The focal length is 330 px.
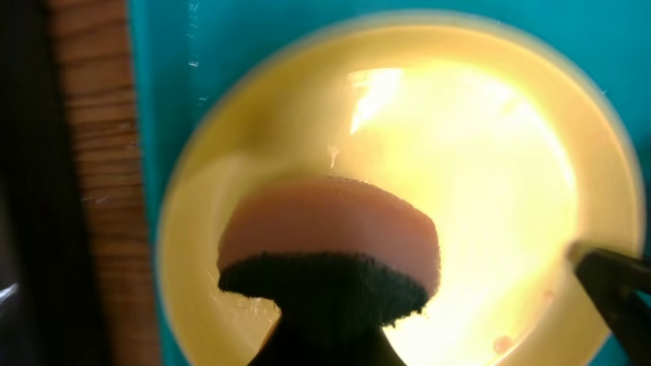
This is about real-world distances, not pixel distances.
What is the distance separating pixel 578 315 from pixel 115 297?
0.703 ft

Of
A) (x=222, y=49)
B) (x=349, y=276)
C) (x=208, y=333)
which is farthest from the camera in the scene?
(x=208, y=333)

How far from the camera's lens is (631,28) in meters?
0.130

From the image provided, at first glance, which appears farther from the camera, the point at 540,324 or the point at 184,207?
the point at 540,324

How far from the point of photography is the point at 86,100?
5.09 inches

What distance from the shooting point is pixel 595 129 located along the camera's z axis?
0.138 meters

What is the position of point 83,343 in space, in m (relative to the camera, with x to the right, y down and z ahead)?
(-0.114, 0.075, 0.153)

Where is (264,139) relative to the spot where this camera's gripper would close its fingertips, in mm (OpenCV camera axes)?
(-24, -51, 36)

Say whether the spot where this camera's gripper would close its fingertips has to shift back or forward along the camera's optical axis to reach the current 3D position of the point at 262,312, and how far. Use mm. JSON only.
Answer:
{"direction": "forward", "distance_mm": 55}

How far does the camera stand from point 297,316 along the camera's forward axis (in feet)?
0.227

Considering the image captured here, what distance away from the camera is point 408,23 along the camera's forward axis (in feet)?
0.410

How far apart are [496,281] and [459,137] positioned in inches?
2.77

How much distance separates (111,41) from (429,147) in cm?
13.0

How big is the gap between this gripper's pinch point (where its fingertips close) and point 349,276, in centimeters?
3.0

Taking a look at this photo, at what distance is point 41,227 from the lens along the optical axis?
0.138 m

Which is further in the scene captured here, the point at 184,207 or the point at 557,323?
the point at 557,323

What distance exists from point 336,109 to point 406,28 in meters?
0.040

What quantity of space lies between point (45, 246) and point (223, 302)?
0.079 meters

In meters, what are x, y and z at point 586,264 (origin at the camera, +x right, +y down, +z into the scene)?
(0.111, 0.035, 0.140)

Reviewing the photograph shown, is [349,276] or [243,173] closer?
[349,276]

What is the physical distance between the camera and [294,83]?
5.00 inches

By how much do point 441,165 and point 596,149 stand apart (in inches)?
2.70

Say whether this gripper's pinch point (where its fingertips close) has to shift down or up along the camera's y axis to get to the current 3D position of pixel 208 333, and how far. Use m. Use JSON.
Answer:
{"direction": "down", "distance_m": 0.032}

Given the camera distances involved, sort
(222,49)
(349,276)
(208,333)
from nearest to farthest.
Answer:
(349,276)
(222,49)
(208,333)

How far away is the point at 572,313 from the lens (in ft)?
0.498

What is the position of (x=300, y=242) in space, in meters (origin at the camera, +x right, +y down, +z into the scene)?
(-0.006, 0.013, 0.075)

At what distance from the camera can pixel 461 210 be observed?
14.2 centimetres
